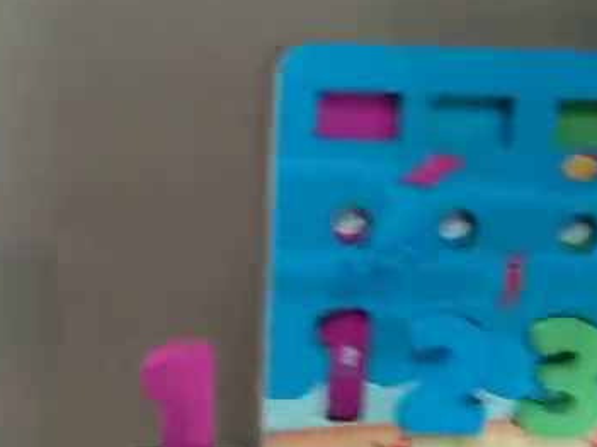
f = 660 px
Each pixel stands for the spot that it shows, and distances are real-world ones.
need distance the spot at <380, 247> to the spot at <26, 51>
12 cm
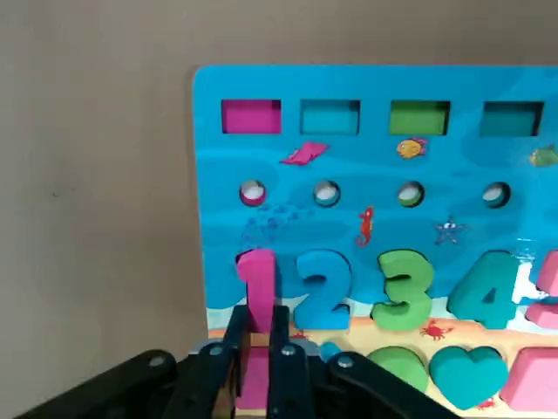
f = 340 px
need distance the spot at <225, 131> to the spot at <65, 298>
12 cm
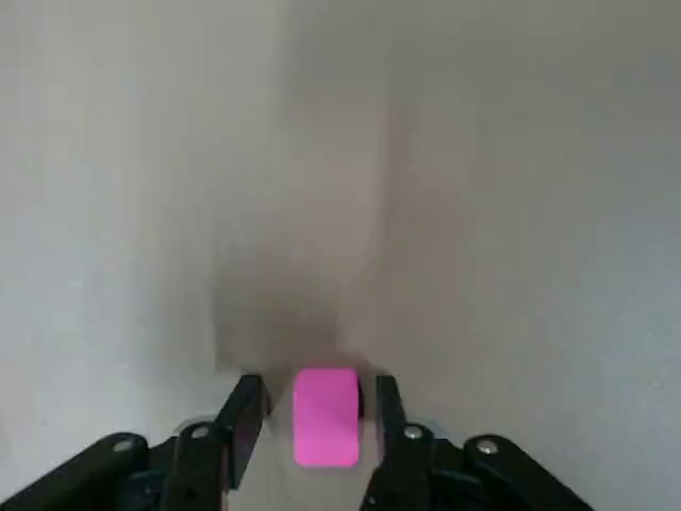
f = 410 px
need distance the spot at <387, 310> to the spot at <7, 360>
15 cm
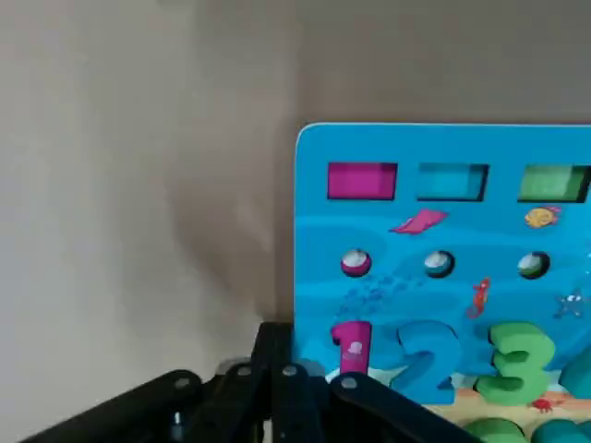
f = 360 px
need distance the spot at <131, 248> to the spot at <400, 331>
11 cm
